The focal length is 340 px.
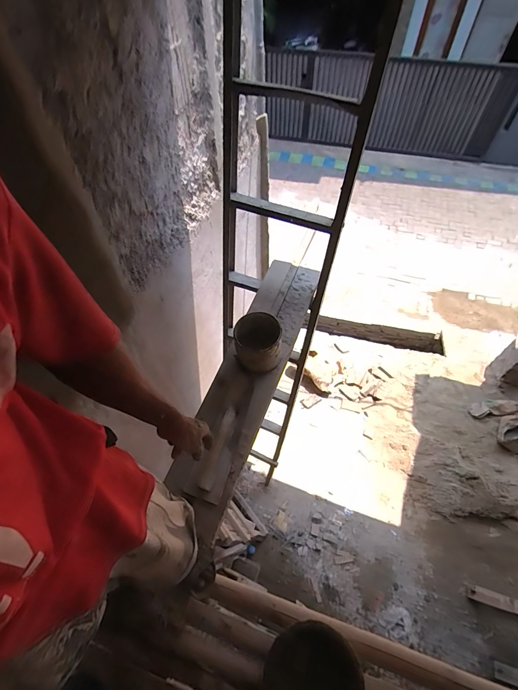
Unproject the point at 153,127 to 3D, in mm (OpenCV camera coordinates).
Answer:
(-432, -891, 1385)

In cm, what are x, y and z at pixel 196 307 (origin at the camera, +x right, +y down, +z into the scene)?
(-40.5, -24.5, 218.9)

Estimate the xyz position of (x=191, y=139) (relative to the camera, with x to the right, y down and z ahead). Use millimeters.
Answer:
(-333, -1023, 1680)

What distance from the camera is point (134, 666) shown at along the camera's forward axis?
102.8cm

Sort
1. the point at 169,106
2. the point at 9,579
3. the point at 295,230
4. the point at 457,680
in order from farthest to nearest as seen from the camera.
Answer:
the point at 295,230
the point at 169,106
the point at 457,680
the point at 9,579

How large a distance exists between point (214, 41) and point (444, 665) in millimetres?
2688

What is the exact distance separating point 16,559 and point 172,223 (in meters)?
1.624

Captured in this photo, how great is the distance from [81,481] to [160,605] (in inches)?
36.32

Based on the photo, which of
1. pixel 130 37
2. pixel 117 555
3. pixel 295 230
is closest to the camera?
pixel 117 555

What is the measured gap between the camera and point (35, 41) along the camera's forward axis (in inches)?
35.00

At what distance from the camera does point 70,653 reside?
1.783 ft

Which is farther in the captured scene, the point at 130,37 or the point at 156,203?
the point at 156,203

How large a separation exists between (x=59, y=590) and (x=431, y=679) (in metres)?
1.209

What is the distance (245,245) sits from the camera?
2744 mm

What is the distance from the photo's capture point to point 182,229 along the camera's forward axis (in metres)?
1.760

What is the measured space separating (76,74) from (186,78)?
71.3 centimetres

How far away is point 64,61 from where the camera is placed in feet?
3.181

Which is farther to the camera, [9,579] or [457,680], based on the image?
[457,680]

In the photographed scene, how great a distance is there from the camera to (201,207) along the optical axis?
74.77 inches

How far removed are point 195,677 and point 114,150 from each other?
5.651 ft

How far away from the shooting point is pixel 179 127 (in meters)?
1.575

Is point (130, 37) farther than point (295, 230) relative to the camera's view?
No

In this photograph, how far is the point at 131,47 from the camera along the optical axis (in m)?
1.184
